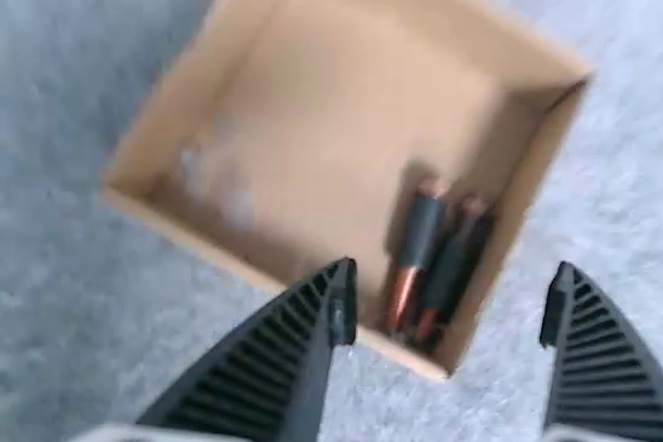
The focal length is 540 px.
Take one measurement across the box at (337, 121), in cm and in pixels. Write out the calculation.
Physical size ≈ 15.8 cm
Edges: (192, 41), (522, 224)
Apparent size = sqrt((522 - 192)^2 + (224 - 41)^2) = 377 px
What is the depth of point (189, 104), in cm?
24.6
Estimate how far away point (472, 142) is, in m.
0.284
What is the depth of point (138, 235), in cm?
25.4
